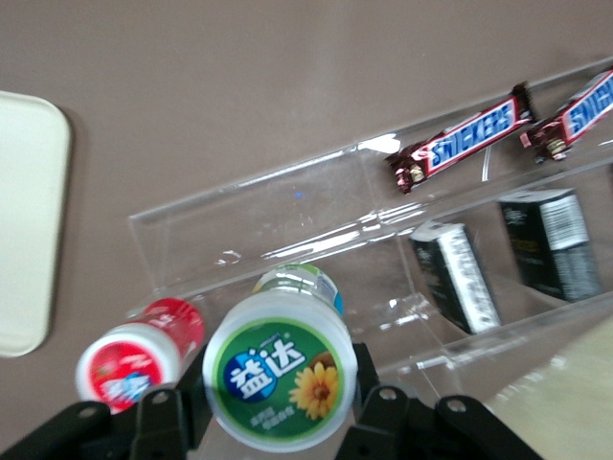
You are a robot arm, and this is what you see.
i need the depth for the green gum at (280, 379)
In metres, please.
Approximately 0.123 m.

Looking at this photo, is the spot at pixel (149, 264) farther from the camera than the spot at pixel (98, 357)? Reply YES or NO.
YES

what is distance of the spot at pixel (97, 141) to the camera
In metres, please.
0.375 m or so.

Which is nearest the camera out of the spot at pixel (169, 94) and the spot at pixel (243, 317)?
Looks like the spot at pixel (243, 317).

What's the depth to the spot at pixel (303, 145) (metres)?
The spot at pixel (303, 145) sits about 0.375 m away.

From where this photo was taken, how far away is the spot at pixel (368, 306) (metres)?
Estimated at 0.384 m.

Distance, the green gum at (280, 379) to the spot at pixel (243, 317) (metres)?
Approximately 0.024 m.

